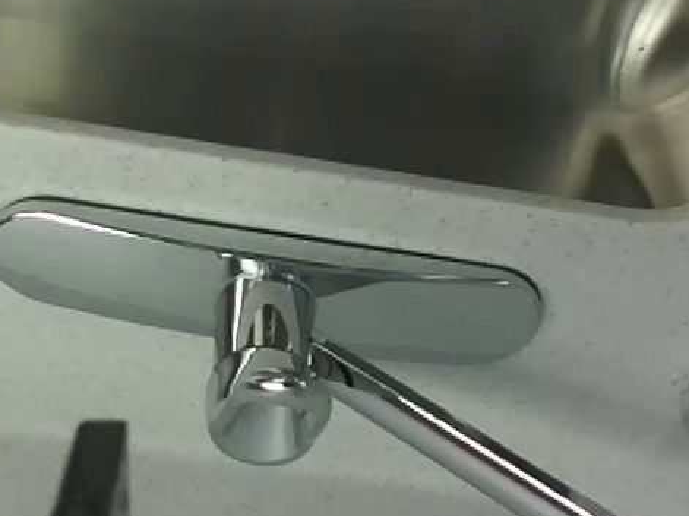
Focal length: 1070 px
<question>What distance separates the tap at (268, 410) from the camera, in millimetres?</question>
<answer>Roughly 415 millimetres.</answer>
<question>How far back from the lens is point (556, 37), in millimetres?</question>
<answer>Roughly 583 millimetres.</answer>
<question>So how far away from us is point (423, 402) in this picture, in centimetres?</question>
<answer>Roughly 45.3 centimetres.</answer>
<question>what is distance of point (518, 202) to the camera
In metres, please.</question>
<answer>Roughly 0.475 metres.</answer>
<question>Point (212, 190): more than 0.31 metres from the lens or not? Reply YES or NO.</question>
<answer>YES.</answer>
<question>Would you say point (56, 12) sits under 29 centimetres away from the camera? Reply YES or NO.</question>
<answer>NO.</answer>
